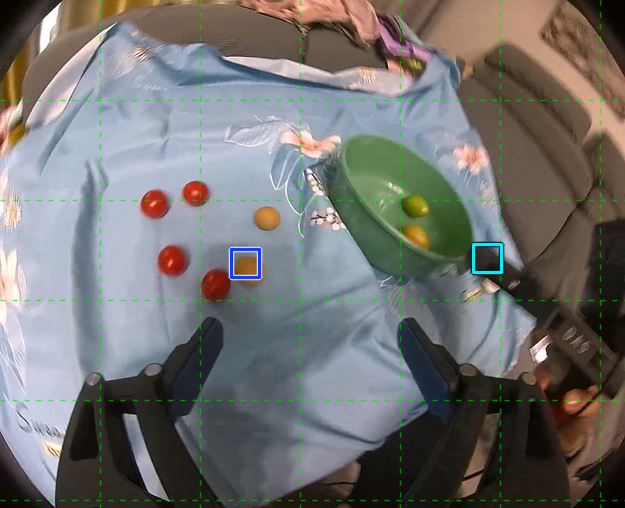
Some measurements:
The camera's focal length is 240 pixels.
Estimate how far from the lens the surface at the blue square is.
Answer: 0.208 m
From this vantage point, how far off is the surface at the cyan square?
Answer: 0.124 m
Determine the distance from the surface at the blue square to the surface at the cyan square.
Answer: 0.192 m
